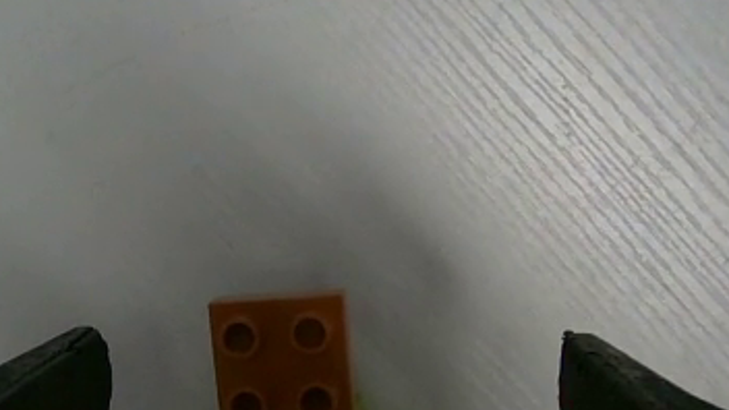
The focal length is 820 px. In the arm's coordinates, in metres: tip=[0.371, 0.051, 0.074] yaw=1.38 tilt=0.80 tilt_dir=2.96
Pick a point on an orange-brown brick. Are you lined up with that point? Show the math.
Orange-brown brick: at (280, 348)
Spot straight below the gripper: (339, 319)
Error right in the picture ≈ -0.013 m
Error up in the picture ≈ -0.007 m
Picture right, in the arm's axes = (cos(yaw), sin(yaw)) = (cos(1.38), sin(1.38)) = (0.190, 0.982)
Picture up, in the arm's axes = (-sin(yaw), cos(yaw)) = (-0.982, 0.190)
Move = error right × picture right + error up × picture up = -0.013 × (0.190, 0.982) + (-0.007) × (-0.982, 0.190) = (0.004, -0.014) m
Target = tip + move = (0.371, 0.051) + (0.004, -0.014) = (0.375, 0.037) m
Length of the move = √(0.004² + (-0.014)²) = 0.015 m
Lined up (within 0.02 m)? 0.015 < 0.02, so yes
